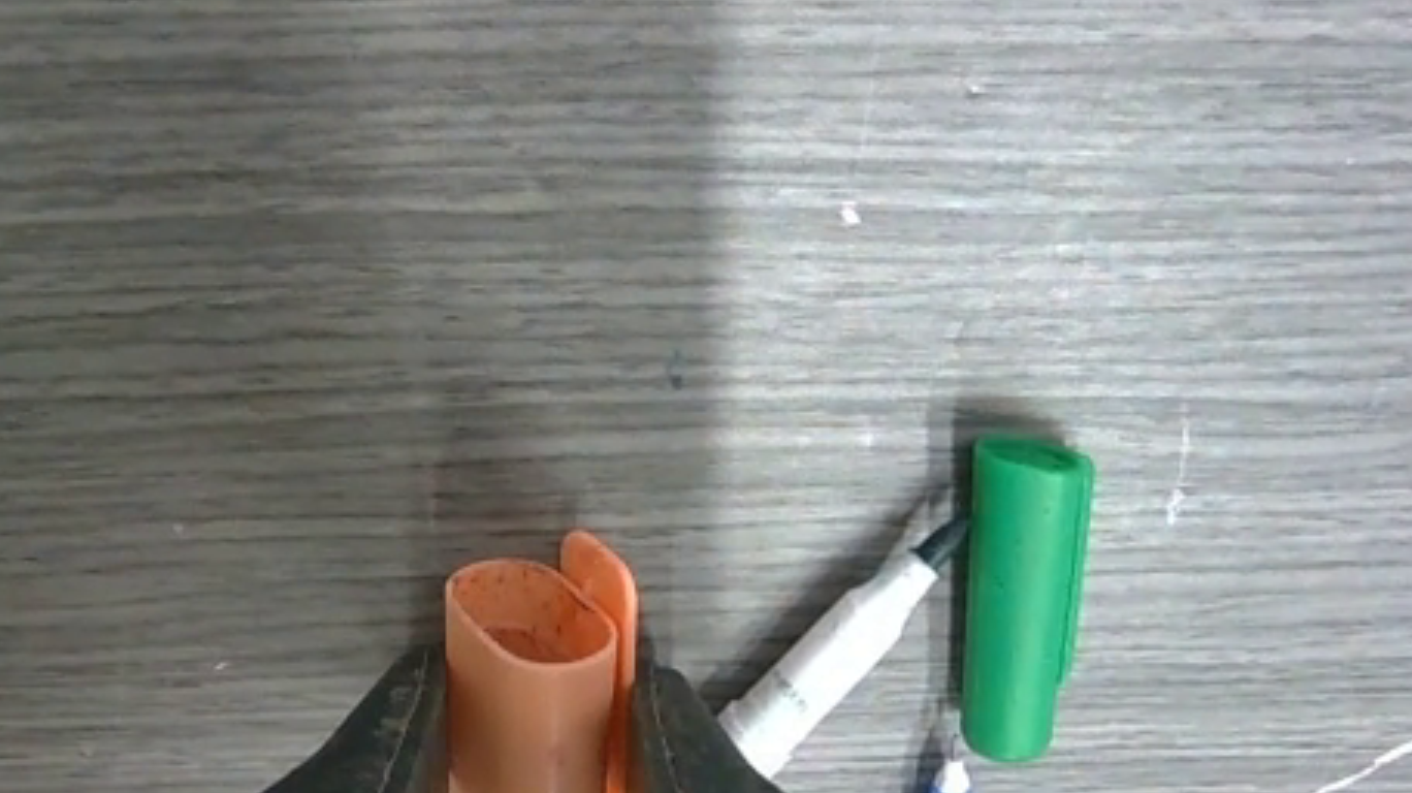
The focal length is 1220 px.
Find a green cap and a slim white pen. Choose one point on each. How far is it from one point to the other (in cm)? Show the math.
Green cap: pixel (1029, 484), depth ≈ 13.0 cm
Slim white pen: pixel (837, 655), depth ≈ 14.2 cm
Offset across the image ≈ 2.6 cm
Depth offset = 14.2 − 13.0 = 1.2 cm
Straight-line distance = √(offset across the image² + depth offset²) = √(2.6² + 1.2²) = 2.9 cm
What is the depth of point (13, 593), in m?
0.143
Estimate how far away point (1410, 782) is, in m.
0.166
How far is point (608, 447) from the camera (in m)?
0.137
